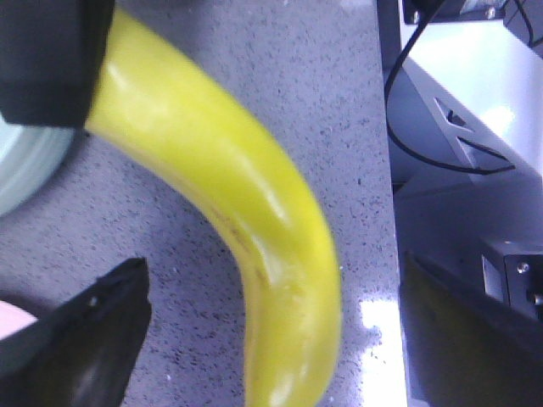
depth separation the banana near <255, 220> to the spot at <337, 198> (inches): 5.7
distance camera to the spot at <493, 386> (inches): 2.8
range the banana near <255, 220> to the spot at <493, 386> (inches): 3.4
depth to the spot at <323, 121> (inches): 11.8
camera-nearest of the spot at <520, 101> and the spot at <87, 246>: spot at <87, 246>
